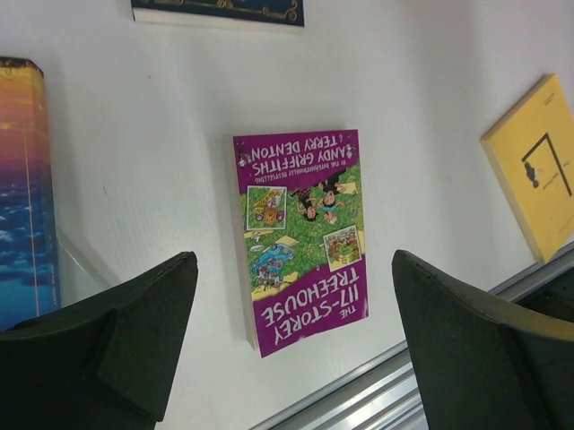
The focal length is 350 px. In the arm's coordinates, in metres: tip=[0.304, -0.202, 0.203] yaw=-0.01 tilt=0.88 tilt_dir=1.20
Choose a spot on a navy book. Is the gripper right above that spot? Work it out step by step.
Navy book: pixel (234, 13)
Going straight down, the gripper lands at: (215, 224)
Offset right in the picture ≈ 0.013 m
Offset up in the picture ≈ 0.178 m
Picture right, in the arm's axes = (cos(yaw), sin(yaw)) = (cos(-0.01), sin(-0.01)) = (1.000, -0.010)
Picture up, in the arm's axes = (-sin(yaw), cos(yaw)) = (0.010, 1.000)
Move = offset right × picture right + offset up × picture up = 0.013 × (1.000, -0.010) + 0.178 × (0.010, 1.000) = (0.015, 0.178) m
Target = tip + move = (0.304, -0.202) + (0.015, 0.178) = (0.319, -0.024) m
Distance to move = √(0.015² + 0.178²) = 0.179 m
Lined up (within 0.02 m)? 0.179 ≥ 0.02, so no
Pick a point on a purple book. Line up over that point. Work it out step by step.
Purple book: pixel (300, 178)
Going straight down, the gripper lands at: (215, 224)
Offset right in the picture ≈ 0.073 m
Offset up in the picture ≈ 0.042 m
Picture right, in the arm's axes = (cos(yaw), sin(yaw)) = (cos(-0.01), sin(-0.01)) = (1.000, -0.010)
Picture up, in the arm's axes = (-sin(yaw), cos(yaw)) = (0.010, 1.000)
Move = offset right × picture right + offset up × picture up = 0.073 × (1.000, -0.010) + 0.042 × (0.010, 1.000) = (0.073, 0.041) m
Target = tip + move = (0.304, -0.202) + (0.073, 0.041) = (0.377, -0.161) m
Distance to move = √(0.073² + 0.041²) = 0.084 m
Lined up to begin with (within 0.02 m)? 0.084 ≥ 0.02, so no
